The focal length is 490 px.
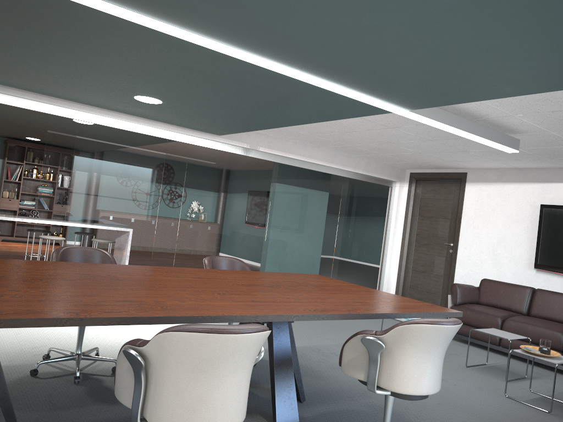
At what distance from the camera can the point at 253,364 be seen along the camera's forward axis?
1705 millimetres

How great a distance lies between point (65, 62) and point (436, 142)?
3827 mm

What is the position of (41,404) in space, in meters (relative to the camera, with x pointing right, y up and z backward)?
(-1.26, -1.01, -2.55)

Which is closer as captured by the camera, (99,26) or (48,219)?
(99,26)

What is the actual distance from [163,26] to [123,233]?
11.1 feet

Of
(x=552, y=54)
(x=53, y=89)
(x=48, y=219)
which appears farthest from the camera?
(x=48, y=219)

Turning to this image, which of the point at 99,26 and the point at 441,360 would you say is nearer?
the point at 441,360

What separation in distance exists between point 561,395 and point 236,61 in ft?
11.9

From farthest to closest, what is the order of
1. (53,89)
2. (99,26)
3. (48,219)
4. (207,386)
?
(48,219) > (53,89) > (99,26) > (207,386)

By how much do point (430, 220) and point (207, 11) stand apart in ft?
19.8

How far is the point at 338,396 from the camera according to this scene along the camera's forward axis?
10.6 feet

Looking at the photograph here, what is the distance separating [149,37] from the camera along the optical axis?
271 cm

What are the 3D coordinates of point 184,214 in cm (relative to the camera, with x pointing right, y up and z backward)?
(-116, -4, -584)

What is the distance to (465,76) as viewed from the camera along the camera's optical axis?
2.69 m

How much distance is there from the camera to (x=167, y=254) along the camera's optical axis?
5.74 m

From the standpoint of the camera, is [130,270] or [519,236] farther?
[519,236]

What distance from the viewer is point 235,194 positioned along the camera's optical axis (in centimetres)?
624

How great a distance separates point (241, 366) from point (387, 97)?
228 centimetres

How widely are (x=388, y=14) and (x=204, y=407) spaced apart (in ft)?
5.54

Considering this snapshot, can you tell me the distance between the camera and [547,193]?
614cm

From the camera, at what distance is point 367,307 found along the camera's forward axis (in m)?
2.62

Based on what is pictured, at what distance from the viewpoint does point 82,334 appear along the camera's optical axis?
3.09m

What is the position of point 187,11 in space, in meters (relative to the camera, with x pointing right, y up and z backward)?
(-0.44, 0.94, -2.29)
